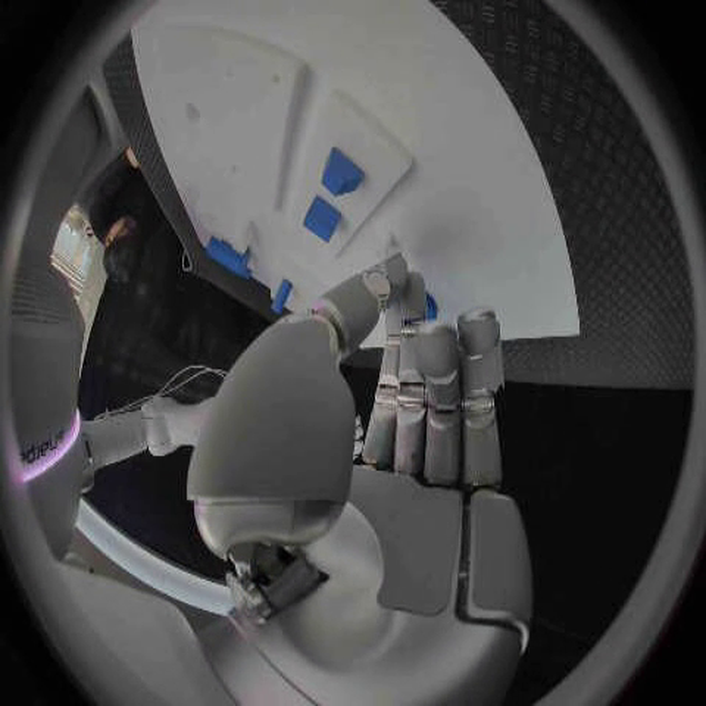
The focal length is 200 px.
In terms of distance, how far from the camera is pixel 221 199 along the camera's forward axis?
149 mm

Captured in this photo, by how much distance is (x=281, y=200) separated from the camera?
14.4 cm

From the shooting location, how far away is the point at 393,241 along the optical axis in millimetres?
134

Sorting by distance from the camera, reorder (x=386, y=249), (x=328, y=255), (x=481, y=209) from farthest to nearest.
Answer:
1. (x=328, y=255)
2. (x=386, y=249)
3. (x=481, y=209)

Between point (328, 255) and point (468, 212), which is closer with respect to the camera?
point (468, 212)

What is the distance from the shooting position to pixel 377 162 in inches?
3.37

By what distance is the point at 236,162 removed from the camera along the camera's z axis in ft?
0.36

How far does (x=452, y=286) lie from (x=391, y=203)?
7.6 centimetres

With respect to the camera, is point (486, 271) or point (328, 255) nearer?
point (486, 271)

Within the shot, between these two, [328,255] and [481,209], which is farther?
[328,255]

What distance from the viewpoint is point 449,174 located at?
0.08 m

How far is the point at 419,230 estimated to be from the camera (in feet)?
0.40

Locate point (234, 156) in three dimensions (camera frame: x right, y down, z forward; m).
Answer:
(-0.093, -0.119, 0.104)

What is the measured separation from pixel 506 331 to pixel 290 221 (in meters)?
0.22

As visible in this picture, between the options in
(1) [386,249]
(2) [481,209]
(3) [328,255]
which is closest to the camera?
(2) [481,209]

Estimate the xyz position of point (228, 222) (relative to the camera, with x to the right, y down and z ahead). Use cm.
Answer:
(-14.8, -12.0, 18.1)

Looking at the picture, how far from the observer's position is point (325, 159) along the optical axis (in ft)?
0.31

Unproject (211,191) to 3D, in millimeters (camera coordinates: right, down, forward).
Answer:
(-148, -131, 142)

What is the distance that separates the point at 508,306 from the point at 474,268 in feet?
0.15

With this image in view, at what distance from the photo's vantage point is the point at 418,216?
0.11m

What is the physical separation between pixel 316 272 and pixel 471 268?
0.17 m

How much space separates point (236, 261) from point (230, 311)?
0.50 m

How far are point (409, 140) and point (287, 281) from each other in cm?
21.3
